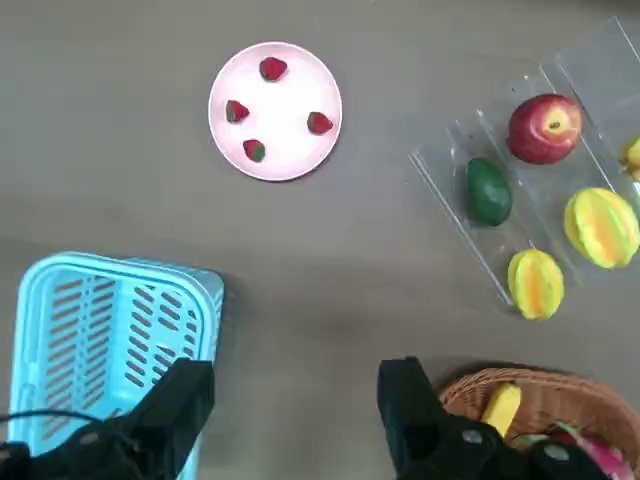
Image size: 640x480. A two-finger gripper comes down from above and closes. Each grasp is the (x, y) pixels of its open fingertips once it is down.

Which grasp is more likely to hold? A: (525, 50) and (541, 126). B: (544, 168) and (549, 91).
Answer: B

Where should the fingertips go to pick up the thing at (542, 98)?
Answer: [[532, 94], [546, 168]]

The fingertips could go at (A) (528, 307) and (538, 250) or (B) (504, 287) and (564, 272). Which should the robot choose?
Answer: B

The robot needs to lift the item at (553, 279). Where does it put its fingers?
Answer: [[504, 290], [564, 276]]

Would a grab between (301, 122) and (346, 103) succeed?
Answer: Yes

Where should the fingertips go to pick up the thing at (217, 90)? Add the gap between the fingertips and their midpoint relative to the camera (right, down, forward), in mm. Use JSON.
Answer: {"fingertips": [[208, 125], [259, 102]], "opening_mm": 87, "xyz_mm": [-136, -199, 587]}

